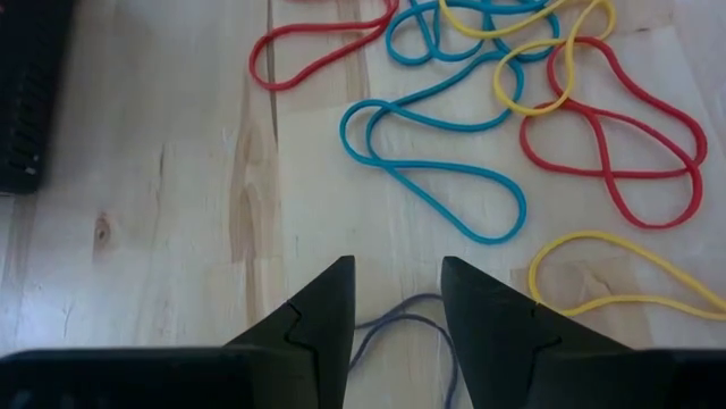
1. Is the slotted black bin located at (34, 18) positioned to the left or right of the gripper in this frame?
I'm going with left.
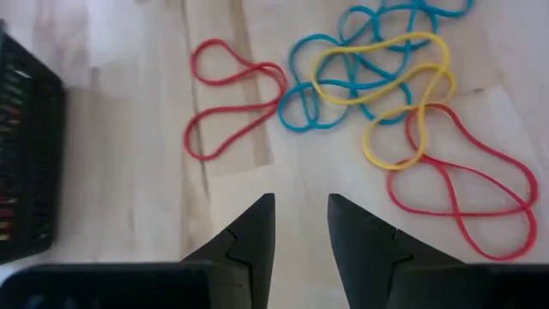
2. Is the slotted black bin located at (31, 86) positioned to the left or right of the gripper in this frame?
I'm going with left.
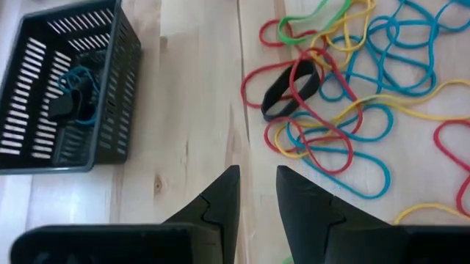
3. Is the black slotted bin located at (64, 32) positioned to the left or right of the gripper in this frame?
I'm going with left.
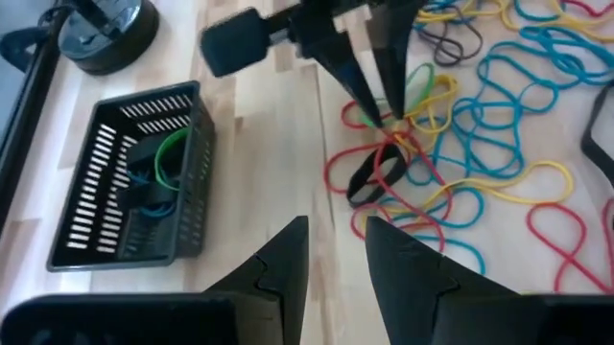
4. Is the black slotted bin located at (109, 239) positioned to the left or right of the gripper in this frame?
I'm going with left.
